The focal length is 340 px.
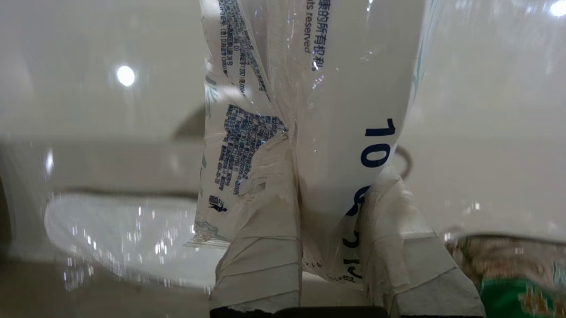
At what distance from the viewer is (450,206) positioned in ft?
1.209

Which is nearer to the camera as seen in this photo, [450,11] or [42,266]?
[450,11]

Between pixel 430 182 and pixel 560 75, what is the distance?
0.151 m

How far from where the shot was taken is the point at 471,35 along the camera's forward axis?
1.008 ft

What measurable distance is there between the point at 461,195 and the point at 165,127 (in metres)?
0.341

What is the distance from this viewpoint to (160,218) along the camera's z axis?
16.14 inches

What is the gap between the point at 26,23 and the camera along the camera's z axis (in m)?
0.387

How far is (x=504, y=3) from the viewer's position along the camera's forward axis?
0.961 ft

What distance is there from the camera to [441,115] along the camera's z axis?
33.7cm

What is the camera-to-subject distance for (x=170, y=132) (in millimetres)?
406

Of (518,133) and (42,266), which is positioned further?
(42,266)

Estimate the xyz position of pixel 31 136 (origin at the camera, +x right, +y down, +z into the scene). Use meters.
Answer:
(-0.325, -0.030, 0.452)

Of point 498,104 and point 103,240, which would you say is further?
point 103,240

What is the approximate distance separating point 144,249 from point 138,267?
1.19 inches

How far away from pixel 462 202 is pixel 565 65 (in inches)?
6.25

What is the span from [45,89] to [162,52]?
0.546 ft

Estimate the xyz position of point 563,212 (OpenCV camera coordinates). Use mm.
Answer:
(293, 57, 346)

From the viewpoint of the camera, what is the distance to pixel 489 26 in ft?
0.989

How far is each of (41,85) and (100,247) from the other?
0.694ft

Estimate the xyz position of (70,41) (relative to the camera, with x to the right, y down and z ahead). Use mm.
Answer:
(-235, -130, 386)

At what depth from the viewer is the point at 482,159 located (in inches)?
13.55
